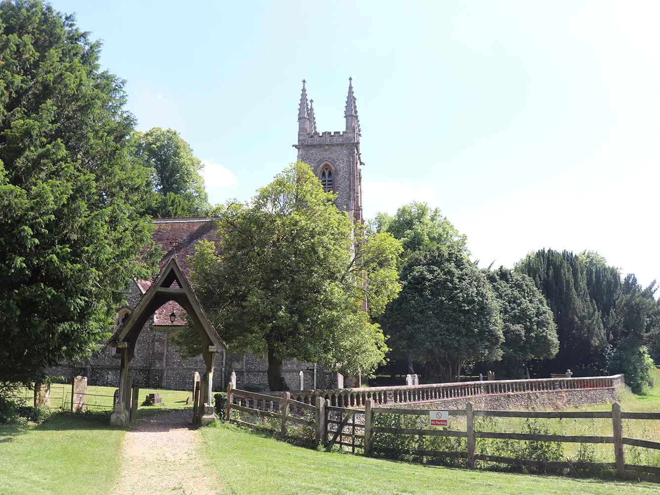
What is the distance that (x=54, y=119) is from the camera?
48.3 feet

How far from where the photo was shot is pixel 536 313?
45.3 meters

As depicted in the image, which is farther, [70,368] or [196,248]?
[70,368]

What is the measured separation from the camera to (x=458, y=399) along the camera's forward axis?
2773 centimetres

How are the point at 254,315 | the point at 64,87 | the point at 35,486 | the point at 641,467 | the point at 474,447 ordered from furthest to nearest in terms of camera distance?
the point at 254,315 → the point at 64,87 → the point at 474,447 → the point at 641,467 → the point at 35,486

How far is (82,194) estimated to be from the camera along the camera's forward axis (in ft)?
45.8

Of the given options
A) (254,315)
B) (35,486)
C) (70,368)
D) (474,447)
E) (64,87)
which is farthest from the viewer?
(70,368)

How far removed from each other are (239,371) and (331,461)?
1925 cm

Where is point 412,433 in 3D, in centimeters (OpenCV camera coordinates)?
(196, 441, 1260)

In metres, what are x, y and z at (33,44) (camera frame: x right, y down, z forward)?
(-8.96, -6.14, 16.10)

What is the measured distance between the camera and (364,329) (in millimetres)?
19716

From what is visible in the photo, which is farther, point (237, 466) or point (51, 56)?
point (51, 56)

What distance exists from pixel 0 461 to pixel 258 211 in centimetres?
1207

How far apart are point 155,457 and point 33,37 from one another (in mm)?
12834

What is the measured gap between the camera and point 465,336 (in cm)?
3732

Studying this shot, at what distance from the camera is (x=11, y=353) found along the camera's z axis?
13527 mm

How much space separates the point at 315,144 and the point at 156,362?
21.8 meters

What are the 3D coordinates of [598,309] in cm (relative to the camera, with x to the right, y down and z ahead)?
(2716, 623, 5369)

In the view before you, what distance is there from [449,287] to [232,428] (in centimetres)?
2674

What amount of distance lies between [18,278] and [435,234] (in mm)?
47447

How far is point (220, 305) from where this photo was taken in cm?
1917

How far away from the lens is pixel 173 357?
29364 millimetres

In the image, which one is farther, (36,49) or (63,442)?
(36,49)
